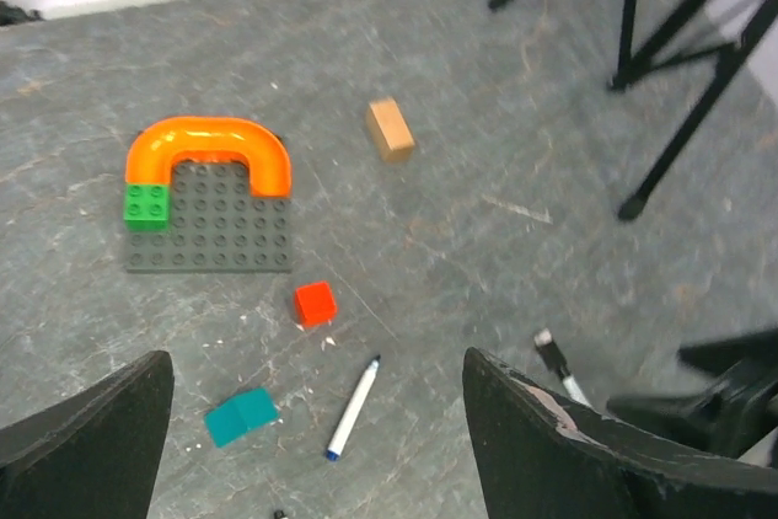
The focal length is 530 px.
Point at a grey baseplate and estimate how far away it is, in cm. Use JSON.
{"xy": [229, 236], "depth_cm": 42.4}
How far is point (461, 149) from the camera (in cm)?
49.9
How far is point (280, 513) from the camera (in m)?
0.36
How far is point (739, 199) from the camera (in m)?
0.53
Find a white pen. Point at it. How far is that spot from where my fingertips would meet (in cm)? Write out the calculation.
Where the fingertips would meet: at (316, 363), depth ≈ 14.9 cm
White pen: at (366, 380), depth ≈ 40.3 cm
Ahead = object depth - fingertip depth = 40.3 - 14.9 = 25.4 cm
Right of the fingertips ≈ 3.5 cm
Down from the fingertips ≈ 4.5 cm
Total distance = √(ahead² + right² + down²) = √(25.4² + 3.5² + 4.5²) = 26.0 cm
